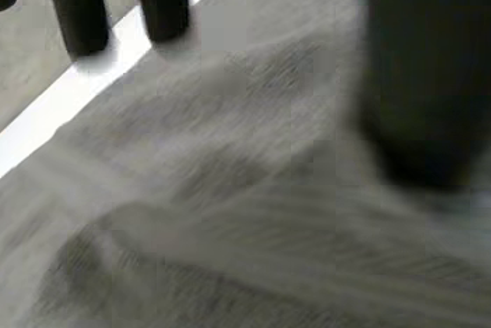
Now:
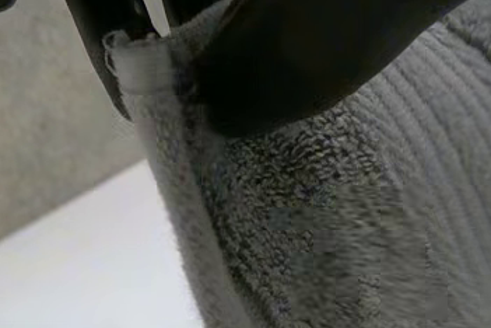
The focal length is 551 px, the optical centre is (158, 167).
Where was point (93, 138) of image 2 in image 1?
out of view
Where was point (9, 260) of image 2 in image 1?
out of view
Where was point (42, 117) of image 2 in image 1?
out of view
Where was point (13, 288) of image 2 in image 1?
out of view
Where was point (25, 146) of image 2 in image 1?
out of view
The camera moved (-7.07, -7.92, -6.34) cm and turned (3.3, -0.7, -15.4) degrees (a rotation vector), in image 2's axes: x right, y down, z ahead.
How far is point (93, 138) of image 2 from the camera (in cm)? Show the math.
In image 1: out of view, so can't triangulate
Estimated depth: about 68.7 cm
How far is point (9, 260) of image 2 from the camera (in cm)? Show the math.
In image 1: out of view, so can't triangulate
Estimated depth: about 60.7 cm
